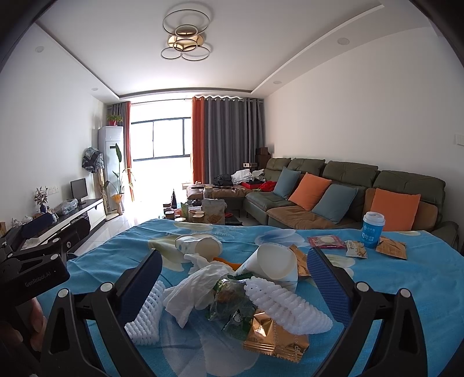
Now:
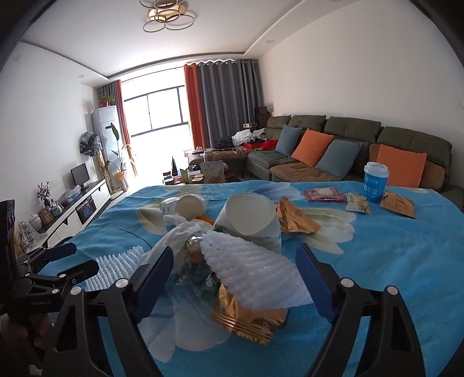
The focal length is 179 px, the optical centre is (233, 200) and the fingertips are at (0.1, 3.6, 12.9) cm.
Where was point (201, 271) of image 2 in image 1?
[229, 309]
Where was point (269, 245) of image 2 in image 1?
[288, 287]
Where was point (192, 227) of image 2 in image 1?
[220, 269]
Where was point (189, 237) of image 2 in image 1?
[220, 279]
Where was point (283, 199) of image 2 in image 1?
[292, 246]
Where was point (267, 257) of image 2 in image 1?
[294, 297]
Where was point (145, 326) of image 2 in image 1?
[172, 356]
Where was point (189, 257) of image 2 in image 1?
[219, 296]
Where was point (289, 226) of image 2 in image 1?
[299, 271]
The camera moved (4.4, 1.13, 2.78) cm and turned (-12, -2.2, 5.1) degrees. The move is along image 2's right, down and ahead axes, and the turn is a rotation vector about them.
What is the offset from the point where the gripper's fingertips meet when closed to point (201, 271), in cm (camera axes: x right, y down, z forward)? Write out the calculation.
In image 1: (229, 309)
Lens distortion: too large to triangulate
Depth ≈ 16.9 cm
Right of the camera ≈ -3.3 cm
Down from the camera ≈ 7.2 cm
From the fingertips = (right, down, depth) − fingertips = (-3.3, 7.2, 16.9) − (0.1, 3.6, 12.9) = (-3.4, 3.6, 4.0) cm
Is that point where the fingertips would close? no
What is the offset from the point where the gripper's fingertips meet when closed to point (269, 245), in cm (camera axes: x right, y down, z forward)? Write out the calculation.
In image 1: (288, 287)
Lens distortion: too large to triangulate
Depth ≈ 16.4 cm
Right of the camera = (x − centre x) × depth / focal length = (269 − 233) × 16.4 / 179 = 3.3 cm
Down from the camera = (y − centre y) × depth / focal length = (245 − 200) × 16.4 / 179 = 4.1 cm
From the fingertips = (right, down, depth) − fingertips = (3.3, 4.1, 16.4) − (0.1, 3.6, 12.9) = (3.2, 0.5, 3.5) cm
Is that point where the fingertips would close? no
